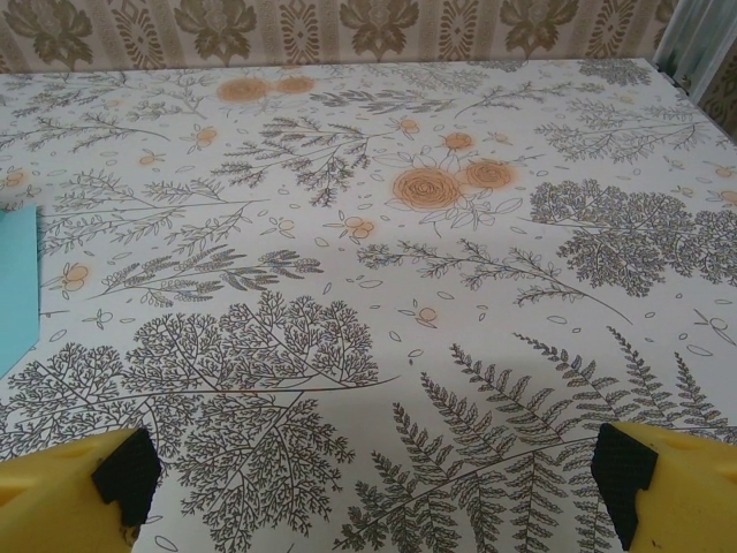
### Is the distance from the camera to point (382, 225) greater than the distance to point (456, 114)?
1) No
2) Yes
1)

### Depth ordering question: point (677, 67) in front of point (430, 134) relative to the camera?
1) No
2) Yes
1)

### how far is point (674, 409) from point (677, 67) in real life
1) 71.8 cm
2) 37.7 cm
2)

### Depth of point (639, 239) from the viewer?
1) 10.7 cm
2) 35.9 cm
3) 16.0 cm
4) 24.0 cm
4)

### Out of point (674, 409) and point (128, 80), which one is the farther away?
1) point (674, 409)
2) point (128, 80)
2)

